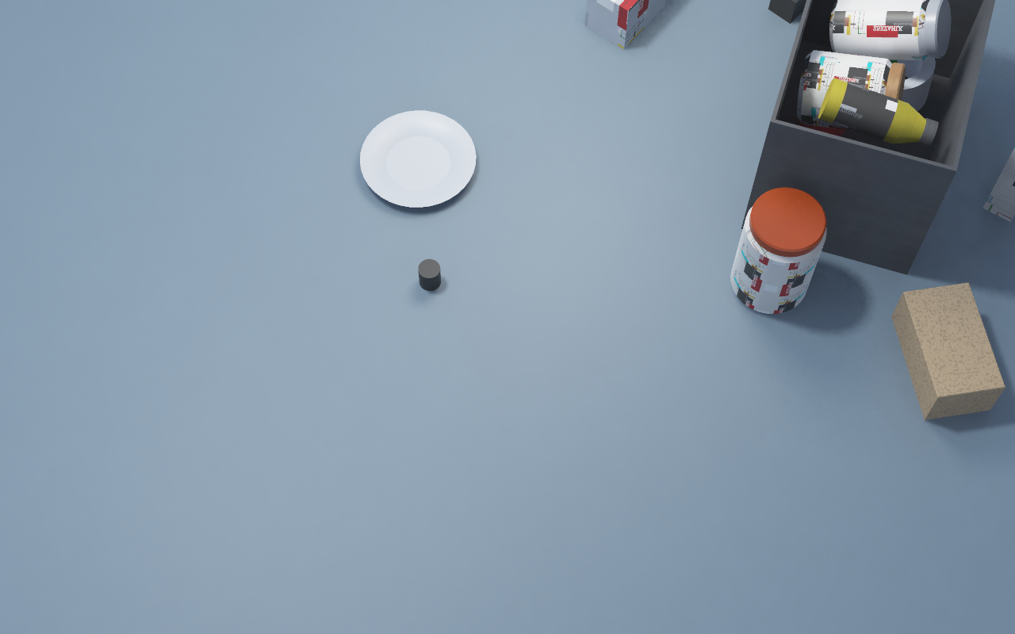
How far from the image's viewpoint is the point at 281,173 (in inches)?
73.83

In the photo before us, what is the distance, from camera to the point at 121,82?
6.353ft

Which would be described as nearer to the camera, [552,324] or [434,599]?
[434,599]

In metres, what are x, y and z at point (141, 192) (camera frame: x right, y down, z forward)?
(-0.439, -0.149, 1.860)

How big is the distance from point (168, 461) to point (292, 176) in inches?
15.30

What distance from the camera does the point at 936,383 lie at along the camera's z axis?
5.519 ft

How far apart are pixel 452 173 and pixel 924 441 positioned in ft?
2.07

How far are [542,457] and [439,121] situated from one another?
17.92 inches

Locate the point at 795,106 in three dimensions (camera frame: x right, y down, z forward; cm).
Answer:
(35.7, -26.1, 192.4)

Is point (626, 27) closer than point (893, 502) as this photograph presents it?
No

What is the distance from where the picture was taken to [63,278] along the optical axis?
1804 millimetres

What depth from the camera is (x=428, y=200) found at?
1843 mm

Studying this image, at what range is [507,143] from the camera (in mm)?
1898

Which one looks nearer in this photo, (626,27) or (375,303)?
(375,303)

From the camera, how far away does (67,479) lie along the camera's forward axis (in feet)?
5.54

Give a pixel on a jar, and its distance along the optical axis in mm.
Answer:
[890, 28], 1749 mm

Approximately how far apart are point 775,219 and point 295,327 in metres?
0.55

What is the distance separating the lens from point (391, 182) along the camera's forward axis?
1.86 metres
